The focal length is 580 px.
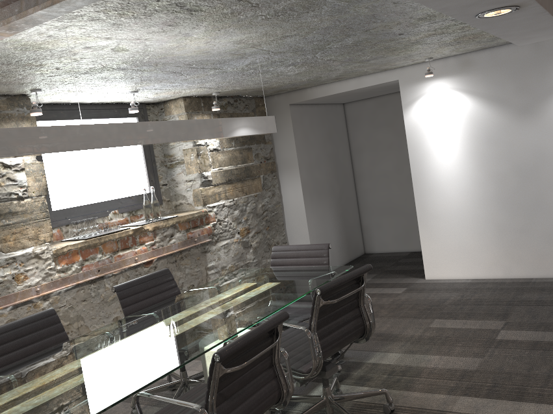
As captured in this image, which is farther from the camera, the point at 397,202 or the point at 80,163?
the point at 397,202

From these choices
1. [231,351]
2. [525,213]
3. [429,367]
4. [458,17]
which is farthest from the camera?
[525,213]

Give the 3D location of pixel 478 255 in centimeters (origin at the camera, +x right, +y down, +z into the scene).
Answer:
(195, 47, 550)

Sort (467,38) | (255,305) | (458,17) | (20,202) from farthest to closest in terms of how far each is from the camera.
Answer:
(467,38)
(20,202)
(255,305)
(458,17)

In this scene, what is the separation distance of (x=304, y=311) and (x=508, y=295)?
210 cm

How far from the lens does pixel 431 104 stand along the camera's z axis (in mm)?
5514

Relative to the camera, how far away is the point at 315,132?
268 inches

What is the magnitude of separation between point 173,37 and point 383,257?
494cm

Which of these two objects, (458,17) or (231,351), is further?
(458,17)

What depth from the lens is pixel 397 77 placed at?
566 cm

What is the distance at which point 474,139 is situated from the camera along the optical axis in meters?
5.35

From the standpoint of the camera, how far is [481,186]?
5381 mm

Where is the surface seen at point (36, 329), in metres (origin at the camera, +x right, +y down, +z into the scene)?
(-1.26, 0.65, 3.09)

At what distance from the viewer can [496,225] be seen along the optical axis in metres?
5.36

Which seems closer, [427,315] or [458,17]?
[458,17]

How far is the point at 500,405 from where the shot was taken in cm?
301

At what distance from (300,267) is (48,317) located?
1577 mm

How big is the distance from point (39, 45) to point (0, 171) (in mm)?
1406

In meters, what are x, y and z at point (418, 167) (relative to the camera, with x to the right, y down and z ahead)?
(1.42, -0.40, 5.68)

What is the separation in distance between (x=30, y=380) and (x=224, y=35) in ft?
6.24

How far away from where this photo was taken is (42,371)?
2.53 m

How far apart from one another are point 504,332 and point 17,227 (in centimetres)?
343

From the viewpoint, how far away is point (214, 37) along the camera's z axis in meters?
3.09
